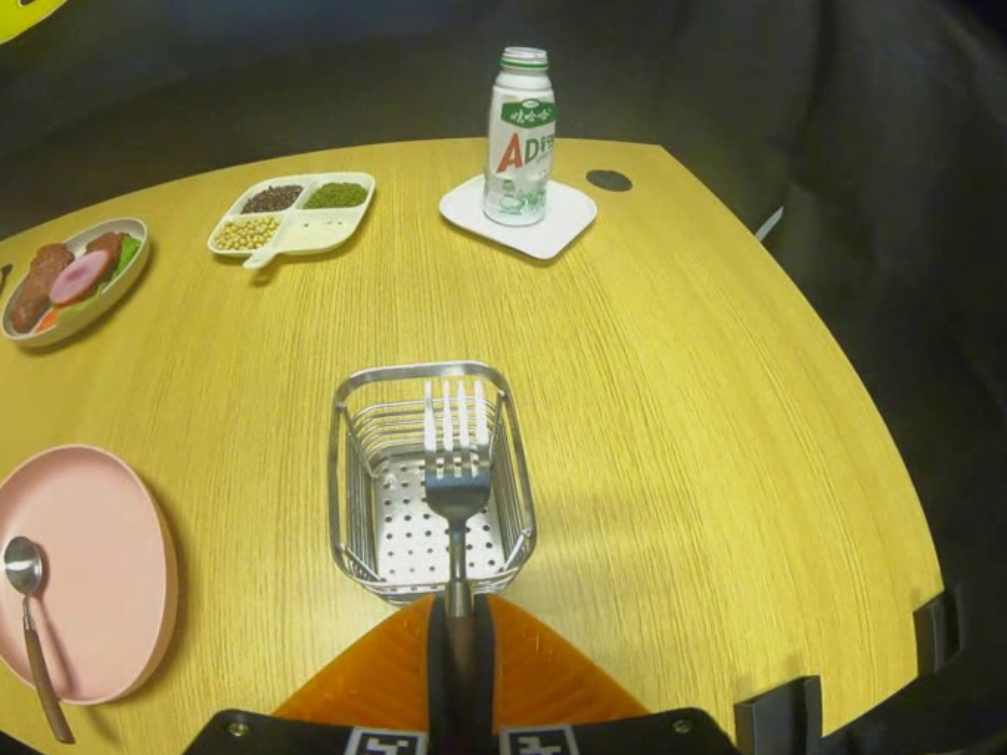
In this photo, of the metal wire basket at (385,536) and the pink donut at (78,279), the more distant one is the pink donut.
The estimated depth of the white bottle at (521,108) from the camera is 31.2 cm.
